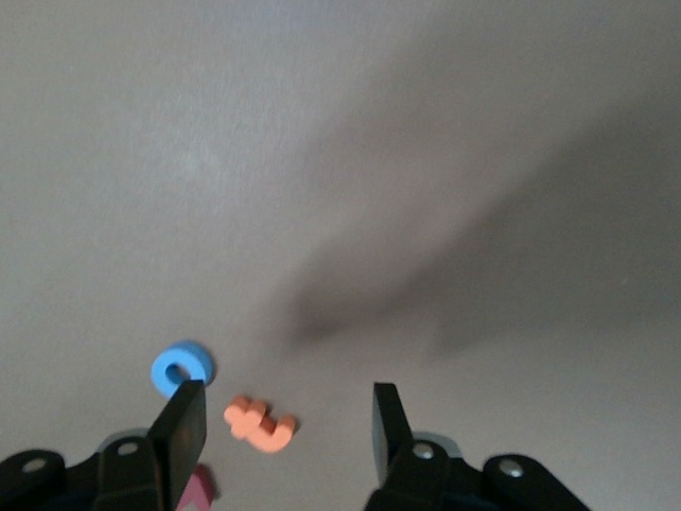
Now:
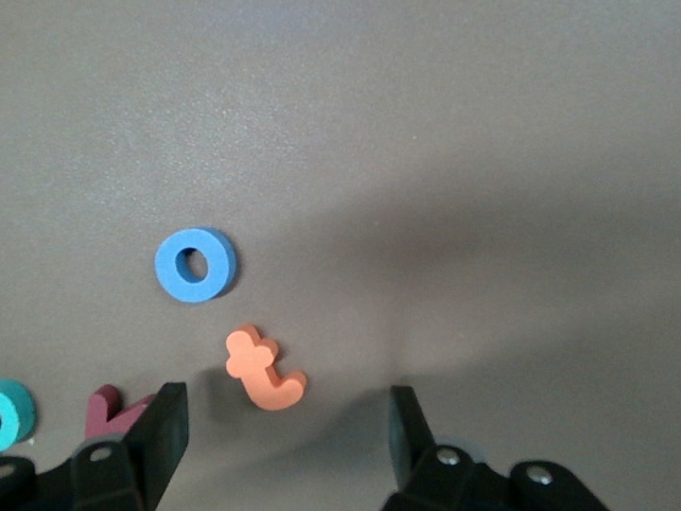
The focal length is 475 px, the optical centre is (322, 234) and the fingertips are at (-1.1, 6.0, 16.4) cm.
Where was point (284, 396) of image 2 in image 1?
[280, 440]
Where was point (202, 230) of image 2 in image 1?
[180, 348]
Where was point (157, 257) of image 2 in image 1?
[153, 378]
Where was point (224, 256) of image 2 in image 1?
[198, 363]
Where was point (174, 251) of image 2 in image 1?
[162, 368]
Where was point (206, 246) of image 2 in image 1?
[185, 359]
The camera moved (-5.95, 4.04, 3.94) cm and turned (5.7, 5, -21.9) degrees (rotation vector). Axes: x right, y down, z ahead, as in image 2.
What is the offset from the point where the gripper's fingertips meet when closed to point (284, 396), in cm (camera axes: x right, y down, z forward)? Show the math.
Same point in image 1: (280, 440)
Lens distortion: small
With the camera's turn undone = (280, 440) rotated by (-5.7, -5, 21.9) degrees = (147, 461)
Parallax in x = 147 − 284 = -137 px
Pixels from centre = 147 − 322 = -175 px
Depth = (focal length × move right − pixels from centre × move ahead) ÷ parallax = (475 × (-5.95) − (-175) × 3.94) ÷ (-137) = (-2826.25 − (-689.5)) ÷ (-137) = -2136.75 ÷ (-137) = 15.6 cm
Right of the camera = (x − centre x) × depth ÷ focal length = (284 − 322) × 15.6 ÷ 475 = -1.2 cm
Down from the camera = (y − centre y) × depth ÷ focal length = (396 − 234) × 15.6 ÷ 475 = 5.3 cm
From the fingertips = (right, down, depth) − fingertips = (-1.2, 5.3, 15.6) − (-1.1, 6.0, 16.4) = (-0.1, -0.7, -0.8) cm
Is that point where the fingertips would close? yes
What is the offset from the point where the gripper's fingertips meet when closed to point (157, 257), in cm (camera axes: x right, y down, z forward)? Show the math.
Same point in image 1: (153, 378)
Lens distortion: small
With the camera's turn undone = (153, 378) rotated by (-5.7, -5, 21.9) degrees = (45, 349)
Parallax in x = 45 − 157 = -112 px
Pixels from centre = 45 − 322 = -277 px
Depth = (focal length × move right − pixels from centre × move ahead) ÷ parallax = (475 × (-5.95) − (-277) × 3.94) ÷ (-112) = (-2826.25 − (-1091.38)) ÷ (-112) = -1734.87 ÷ (-112) = 15.5 cm
Right of the camera = (x − centre x) × depth ÷ focal length = (157 − 322) × 15.5 ÷ 475 = -5.4 cm
Down from the camera = (y − centre y) × depth ÷ focal length = (257 − 234) × 15.5 ÷ 475 = 0.8 cm
From the fingertips = (right, down, depth) − fingertips = (-5.4, 0.8, 15.5) − (-1.1, 6.0, 16.4) = (-4.3, -5.2, -0.9) cm
Is that point where the fingertips would close? no
